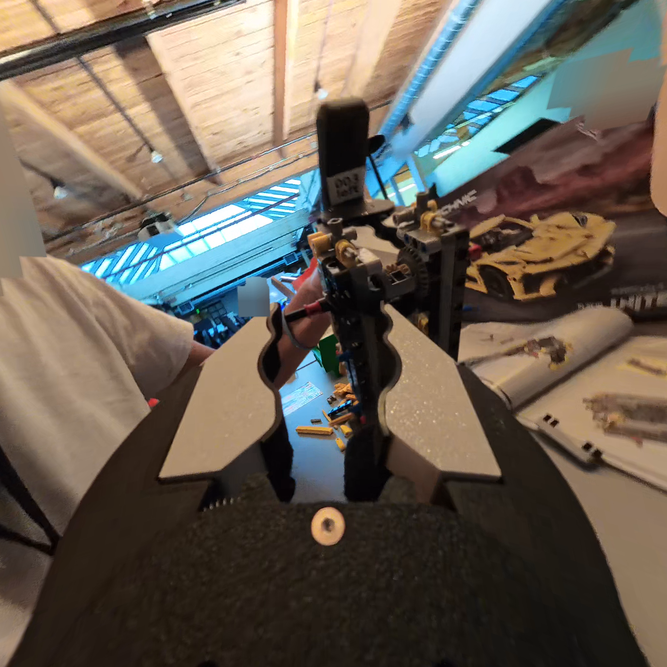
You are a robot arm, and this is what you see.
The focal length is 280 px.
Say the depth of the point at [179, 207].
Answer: 472.1 cm, roughly.
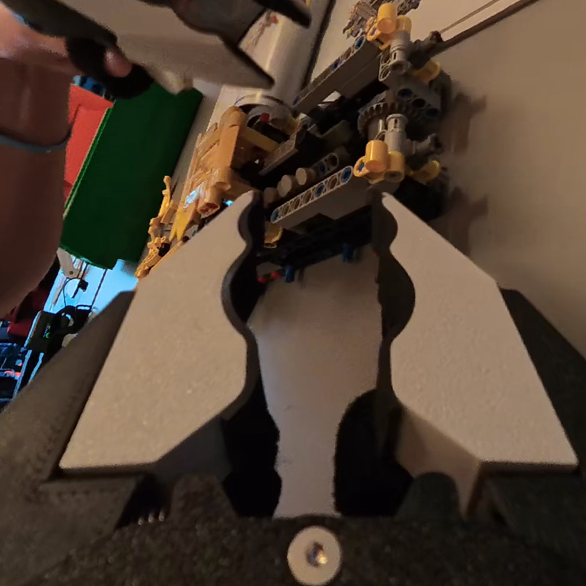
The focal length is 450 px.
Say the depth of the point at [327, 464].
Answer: 18.4 cm, roughly.
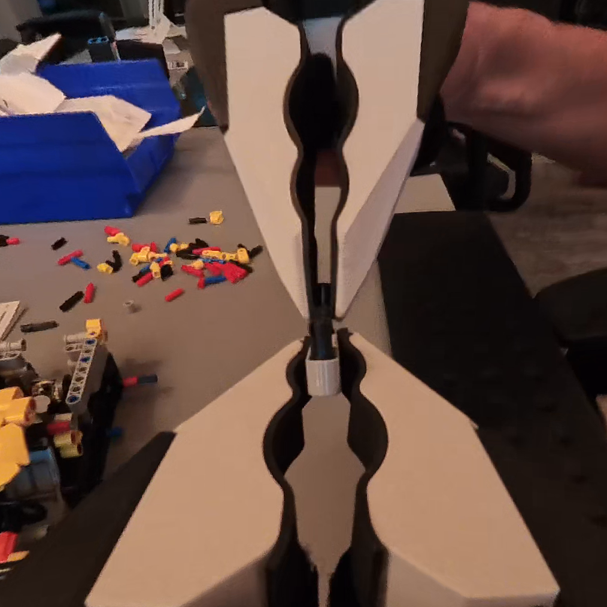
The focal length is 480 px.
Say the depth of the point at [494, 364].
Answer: 26.7 cm, roughly.
